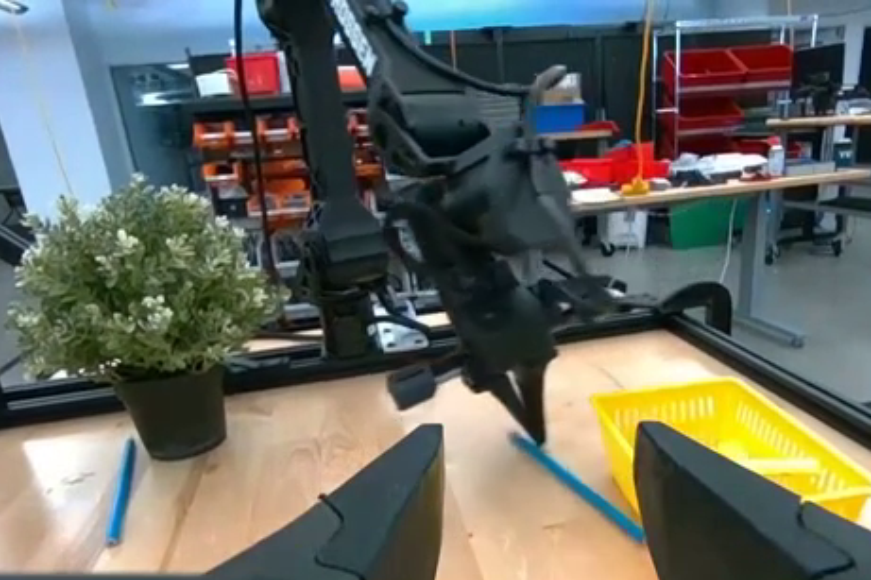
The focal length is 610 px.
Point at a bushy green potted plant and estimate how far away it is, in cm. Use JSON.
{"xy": [146, 301], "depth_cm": 42.5}
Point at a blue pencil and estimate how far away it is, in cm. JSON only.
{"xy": [129, 444], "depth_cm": 53.4}
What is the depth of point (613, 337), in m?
0.716
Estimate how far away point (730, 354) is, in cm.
61.9
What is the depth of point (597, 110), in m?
4.789
